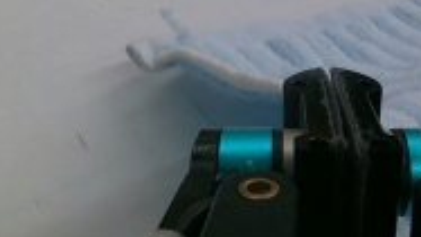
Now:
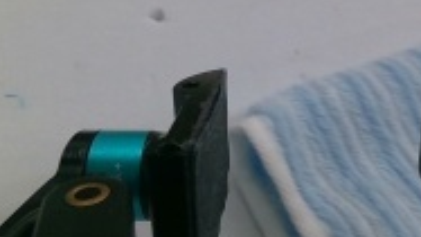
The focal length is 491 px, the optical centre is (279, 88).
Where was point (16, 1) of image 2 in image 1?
out of view
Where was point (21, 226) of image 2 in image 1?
on the gripper
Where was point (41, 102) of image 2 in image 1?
out of view
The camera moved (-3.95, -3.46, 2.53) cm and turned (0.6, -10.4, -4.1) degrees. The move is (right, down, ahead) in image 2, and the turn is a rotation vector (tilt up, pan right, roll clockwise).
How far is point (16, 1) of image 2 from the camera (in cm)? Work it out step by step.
Same point in image 1: out of view, so can't triangulate
Depth by eye ≈ 17.1 cm
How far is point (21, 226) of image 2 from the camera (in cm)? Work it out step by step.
Same point in image 1: it moves with the camera, so can't triangulate
Depth by eye ≈ 6.8 cm
